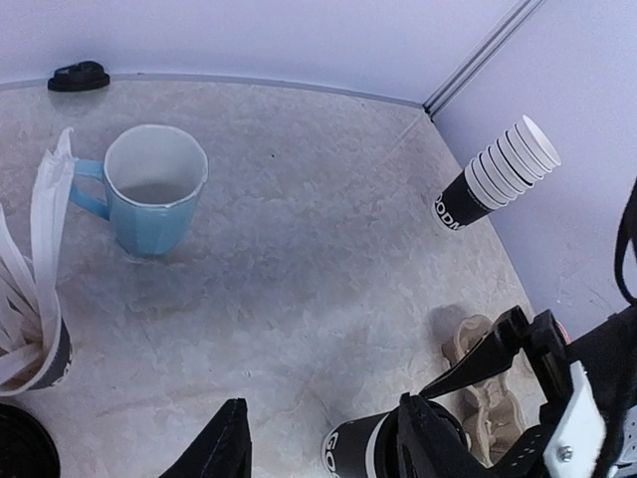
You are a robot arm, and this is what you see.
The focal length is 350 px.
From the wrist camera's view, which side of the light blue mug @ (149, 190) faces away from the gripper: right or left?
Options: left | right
left
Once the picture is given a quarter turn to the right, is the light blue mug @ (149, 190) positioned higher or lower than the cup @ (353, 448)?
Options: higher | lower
higher
